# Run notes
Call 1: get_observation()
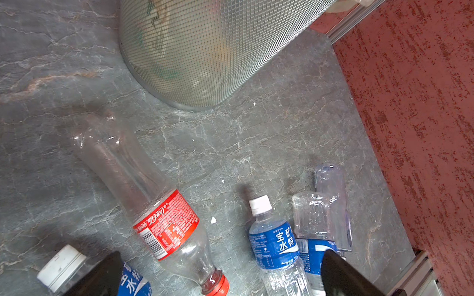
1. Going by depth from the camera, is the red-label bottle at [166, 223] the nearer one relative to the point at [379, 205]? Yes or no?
Yes.
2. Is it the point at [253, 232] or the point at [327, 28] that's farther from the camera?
point at [327, 28]
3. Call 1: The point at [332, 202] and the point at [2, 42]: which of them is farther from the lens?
point at [332, 202]
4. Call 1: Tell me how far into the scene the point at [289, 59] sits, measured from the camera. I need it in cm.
56.6
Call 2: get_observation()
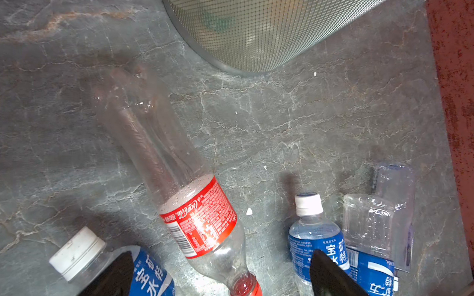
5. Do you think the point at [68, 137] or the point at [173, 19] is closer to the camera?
point at [68, 137]
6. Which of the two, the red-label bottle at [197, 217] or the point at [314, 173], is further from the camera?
point at [314, 173]
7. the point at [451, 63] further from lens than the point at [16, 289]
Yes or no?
Yes.
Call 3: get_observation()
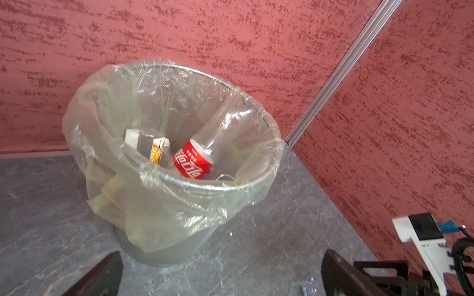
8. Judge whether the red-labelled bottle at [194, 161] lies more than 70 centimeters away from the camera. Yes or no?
No.
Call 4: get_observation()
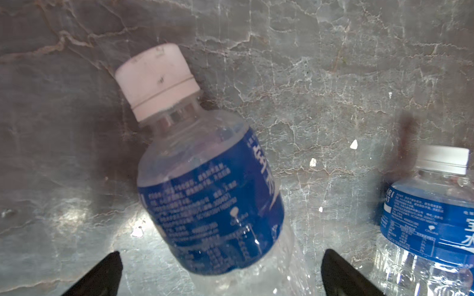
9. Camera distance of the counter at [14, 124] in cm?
9.2
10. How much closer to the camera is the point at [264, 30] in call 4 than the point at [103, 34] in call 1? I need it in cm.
15.3
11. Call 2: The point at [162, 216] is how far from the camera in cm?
17.4
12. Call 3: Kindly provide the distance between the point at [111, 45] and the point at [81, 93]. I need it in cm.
23.1
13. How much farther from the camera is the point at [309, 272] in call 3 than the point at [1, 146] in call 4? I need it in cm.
43.4
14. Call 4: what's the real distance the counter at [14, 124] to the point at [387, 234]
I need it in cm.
29.0
